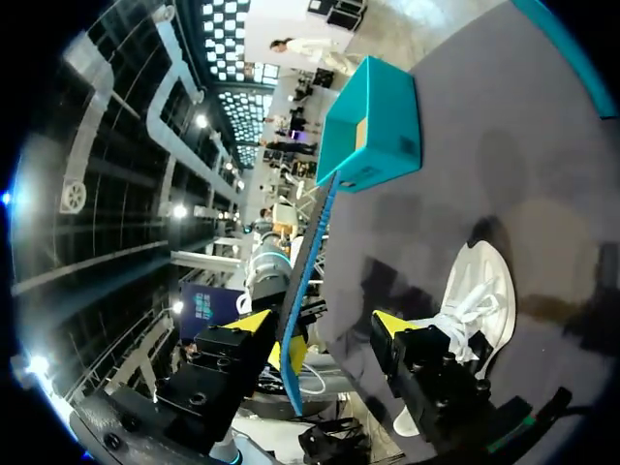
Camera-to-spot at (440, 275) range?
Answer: It's roughly 31.7 cm from the lens.
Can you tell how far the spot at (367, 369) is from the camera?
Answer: The depth is 47.4 cm.
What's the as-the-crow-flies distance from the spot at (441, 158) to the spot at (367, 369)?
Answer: Approximately 55.2 cm.
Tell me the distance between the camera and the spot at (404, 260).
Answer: 42.2 cm or so.
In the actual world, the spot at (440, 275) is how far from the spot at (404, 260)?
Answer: It's about 11.1 cm.
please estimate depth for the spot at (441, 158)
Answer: Its depth is about 32.8 cm.
